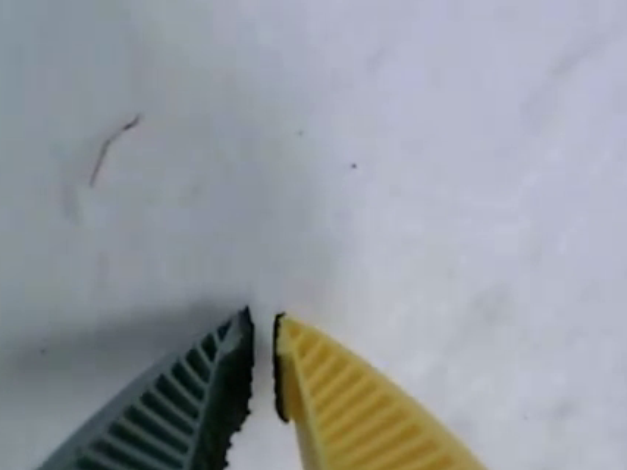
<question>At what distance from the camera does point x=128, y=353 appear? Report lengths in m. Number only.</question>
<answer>0.136</answer>
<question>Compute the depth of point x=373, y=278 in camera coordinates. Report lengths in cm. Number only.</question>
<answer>14.0</answer>
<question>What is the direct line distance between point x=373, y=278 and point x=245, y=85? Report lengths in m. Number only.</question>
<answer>0.048</answer>
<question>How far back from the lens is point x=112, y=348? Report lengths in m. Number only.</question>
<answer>0.136</answer>
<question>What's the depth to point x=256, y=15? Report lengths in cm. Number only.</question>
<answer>13.8</answer>
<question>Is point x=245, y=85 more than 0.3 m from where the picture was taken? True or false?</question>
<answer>false</answer>
